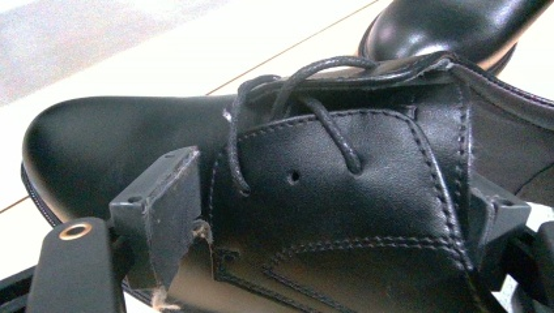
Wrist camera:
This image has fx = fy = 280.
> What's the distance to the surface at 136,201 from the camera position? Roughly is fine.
0.07m
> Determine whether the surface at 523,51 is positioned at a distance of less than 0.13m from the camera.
no
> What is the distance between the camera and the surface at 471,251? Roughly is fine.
0.07m
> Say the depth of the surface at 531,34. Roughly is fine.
0.24m
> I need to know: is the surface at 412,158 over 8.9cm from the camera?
no
